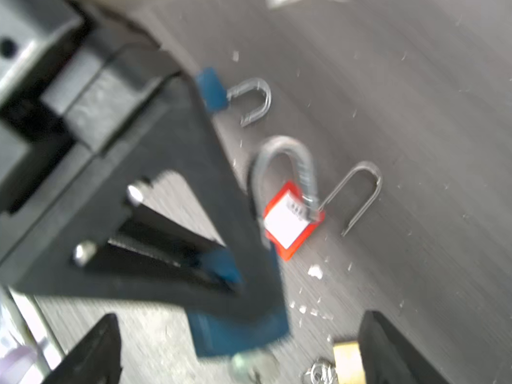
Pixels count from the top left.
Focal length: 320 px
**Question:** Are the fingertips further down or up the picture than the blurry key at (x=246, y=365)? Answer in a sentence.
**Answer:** In the picture, the fingertips appear further up.

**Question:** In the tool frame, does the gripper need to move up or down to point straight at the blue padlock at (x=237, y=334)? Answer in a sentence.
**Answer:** To aim directly at the blue padlock at (x=237, y=334), the end effector must shift, in its own frame, down.

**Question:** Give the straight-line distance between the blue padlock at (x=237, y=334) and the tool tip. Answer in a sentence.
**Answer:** From the end effector fingertips to the blue padlock at (x=237, y=334) it is 30 mm.

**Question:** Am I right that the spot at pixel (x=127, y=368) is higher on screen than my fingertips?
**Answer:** No.

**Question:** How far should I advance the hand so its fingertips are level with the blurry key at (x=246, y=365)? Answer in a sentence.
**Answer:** Looking down the gripper's axis, the fingertips are behind the blurry key at (x=246, y=365) by 90 mm.

